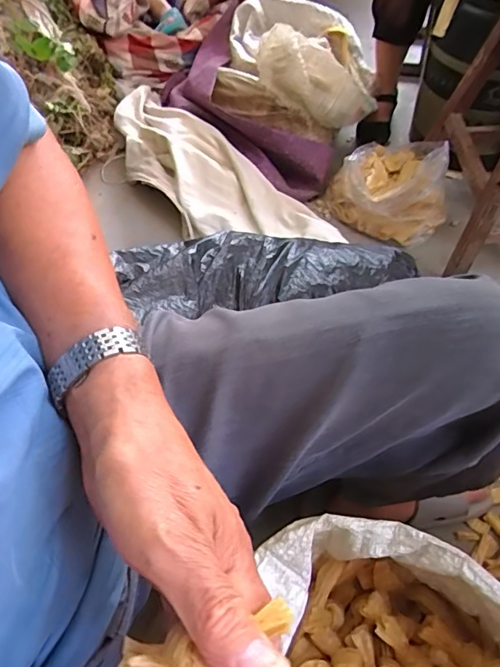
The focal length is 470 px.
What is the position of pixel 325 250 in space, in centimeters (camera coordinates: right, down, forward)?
(11.8, -12.9, 73.7)

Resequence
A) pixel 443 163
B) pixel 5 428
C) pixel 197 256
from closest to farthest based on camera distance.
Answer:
pixel 5 428, pixel 197 256, pixel 443 163

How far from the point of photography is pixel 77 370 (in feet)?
0.786

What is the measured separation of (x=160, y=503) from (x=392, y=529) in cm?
23.0

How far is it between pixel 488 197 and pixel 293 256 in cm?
37.3

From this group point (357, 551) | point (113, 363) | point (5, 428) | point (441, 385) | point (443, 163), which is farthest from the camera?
point (443, 163)

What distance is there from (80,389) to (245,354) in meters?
0.134

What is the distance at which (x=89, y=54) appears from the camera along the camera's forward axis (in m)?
1.339

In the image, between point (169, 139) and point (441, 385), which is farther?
point (169, 139)

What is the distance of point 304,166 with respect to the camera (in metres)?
1.096

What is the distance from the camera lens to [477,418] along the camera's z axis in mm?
349

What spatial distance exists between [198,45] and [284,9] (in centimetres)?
26.5

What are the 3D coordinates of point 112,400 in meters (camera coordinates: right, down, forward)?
(-0.066, 0.032, 0.226)

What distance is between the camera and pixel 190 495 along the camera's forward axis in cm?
20.0

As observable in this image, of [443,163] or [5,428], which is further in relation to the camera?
[443,163]

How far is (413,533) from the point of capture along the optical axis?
35.4 centimetres

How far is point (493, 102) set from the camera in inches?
39.91

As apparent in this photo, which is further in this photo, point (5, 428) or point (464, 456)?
point (464, 456)

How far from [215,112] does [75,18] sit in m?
0.614

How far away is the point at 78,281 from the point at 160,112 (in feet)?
3.581

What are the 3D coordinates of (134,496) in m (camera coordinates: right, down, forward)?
(-0.047, 0.067, 0.195)

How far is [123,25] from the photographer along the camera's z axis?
4.479 feet

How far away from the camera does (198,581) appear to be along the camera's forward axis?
7.23 inches
